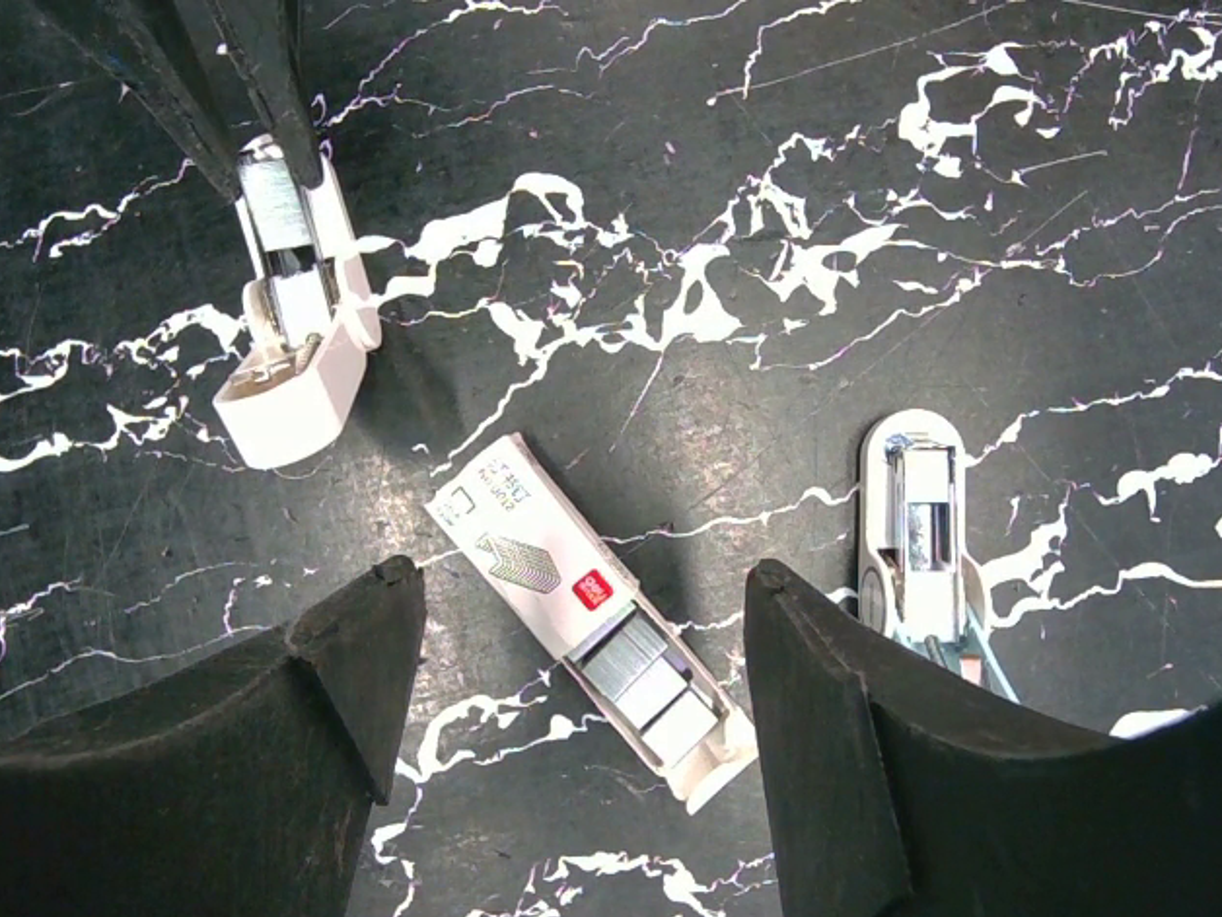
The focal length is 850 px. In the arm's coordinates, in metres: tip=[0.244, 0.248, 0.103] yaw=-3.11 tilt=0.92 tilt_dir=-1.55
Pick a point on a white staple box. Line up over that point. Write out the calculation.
White staple box: pixel (518, 546)
Spot straight below the gripper: (587, 556)
Gap right in the picture ≈ -0.017 m
Gap up in the picture ≈ 0.003 m
Picture right, in the arm's axes = (cos(yaw), sin(yaw)) = (cos(-3.11), sin(-3.11)) = (-1.000, -0.032)
Picture up, in the arm's axes = (-sin(yaw), cos(yaw)) = (0.032, -1.000)
Move = gap right × picture right + gap up × picture up = -0.017 × (-1.000, -0.032) + 0.003 × (0.032, -1.000) = (0.017, -0.002) m
New position = tip + move = (0.244, 0.248) + (0.017, -0.002) = (0.261, 0.246) m
Length of the move = √(0.017² + (-0.002)²) = 0.017 m
Lined up to begin with (within 0.02 m)? 0.017 < 0.02, so yes
